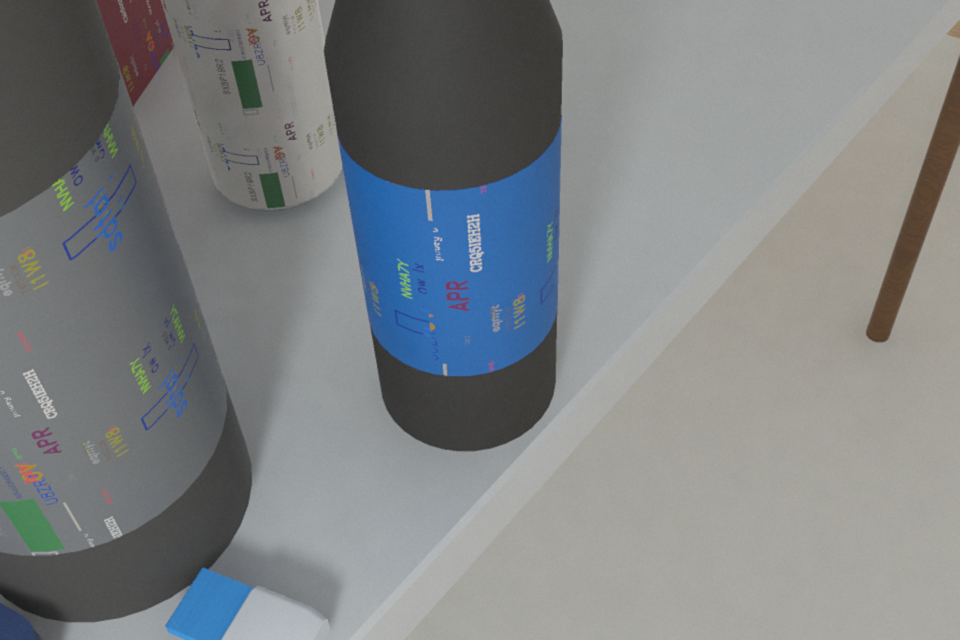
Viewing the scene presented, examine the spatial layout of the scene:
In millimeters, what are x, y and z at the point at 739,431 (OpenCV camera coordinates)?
(296, 127, 1301)

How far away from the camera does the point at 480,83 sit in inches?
10.39

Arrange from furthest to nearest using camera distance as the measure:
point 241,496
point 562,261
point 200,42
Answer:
point 562,261, point 200,42, point 241,496

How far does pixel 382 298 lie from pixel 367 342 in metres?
0.077

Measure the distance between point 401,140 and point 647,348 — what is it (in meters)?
0.171

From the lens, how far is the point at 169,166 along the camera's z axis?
468 millimetres

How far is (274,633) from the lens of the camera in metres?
0.321

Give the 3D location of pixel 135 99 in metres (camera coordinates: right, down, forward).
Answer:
(-0.149, -0.096, 0.494)

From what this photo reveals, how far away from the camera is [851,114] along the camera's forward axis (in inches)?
19.10

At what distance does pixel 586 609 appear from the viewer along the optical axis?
1165mm

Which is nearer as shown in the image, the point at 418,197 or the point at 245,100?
the point at 418,197

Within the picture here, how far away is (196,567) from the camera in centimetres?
34.1

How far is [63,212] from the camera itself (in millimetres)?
236

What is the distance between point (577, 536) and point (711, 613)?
0.523ft

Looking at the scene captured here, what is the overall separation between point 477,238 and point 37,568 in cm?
15.0

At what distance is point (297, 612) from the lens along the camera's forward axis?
1.066ft

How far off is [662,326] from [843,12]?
20.2 centimetres

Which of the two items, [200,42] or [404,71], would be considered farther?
[200,42]

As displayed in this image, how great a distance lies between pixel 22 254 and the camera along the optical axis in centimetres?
23.3

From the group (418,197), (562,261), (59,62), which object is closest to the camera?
(59,62)

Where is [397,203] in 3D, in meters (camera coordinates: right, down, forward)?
(-0.021, -0.030, 0.291)

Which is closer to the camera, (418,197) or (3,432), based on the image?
(3,432)

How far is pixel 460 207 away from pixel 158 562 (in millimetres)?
136
